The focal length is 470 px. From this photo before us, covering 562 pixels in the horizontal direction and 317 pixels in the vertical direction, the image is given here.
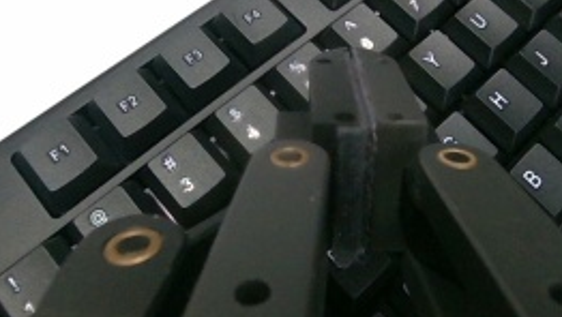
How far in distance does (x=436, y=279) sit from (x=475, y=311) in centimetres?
1.6

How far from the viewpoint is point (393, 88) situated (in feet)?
0.289

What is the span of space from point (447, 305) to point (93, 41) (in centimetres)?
12.2

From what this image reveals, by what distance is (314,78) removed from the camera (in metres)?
0.094

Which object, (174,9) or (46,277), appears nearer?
(46,277)

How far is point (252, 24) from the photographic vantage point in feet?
0.386

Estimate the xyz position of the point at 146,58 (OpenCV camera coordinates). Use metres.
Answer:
(-0.033, -0.025, 0.118)

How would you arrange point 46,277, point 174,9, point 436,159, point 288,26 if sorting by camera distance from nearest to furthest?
point 436,159
point 46,277
point 288,26
point 174,9

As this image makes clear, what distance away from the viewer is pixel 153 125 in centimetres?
11.0

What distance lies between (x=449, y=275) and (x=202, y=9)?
9.0cm

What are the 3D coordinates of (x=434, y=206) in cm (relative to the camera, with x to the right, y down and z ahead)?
(2.3, 0.7, 6.9)

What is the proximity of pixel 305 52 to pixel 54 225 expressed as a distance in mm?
70

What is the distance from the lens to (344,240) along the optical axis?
0.293 feet

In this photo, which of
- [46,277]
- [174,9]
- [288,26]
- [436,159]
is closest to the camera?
[436,159]

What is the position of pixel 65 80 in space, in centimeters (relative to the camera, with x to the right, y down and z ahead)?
(-6.1, -2.3, 13.6)

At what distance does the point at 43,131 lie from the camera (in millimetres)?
109

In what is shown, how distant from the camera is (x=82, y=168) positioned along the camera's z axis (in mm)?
106

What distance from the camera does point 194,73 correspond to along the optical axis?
0.372 ft

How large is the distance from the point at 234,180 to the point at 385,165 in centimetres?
3.9

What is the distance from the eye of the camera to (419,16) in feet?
0.390

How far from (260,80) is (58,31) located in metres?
0.069

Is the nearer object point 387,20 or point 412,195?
point 412,195
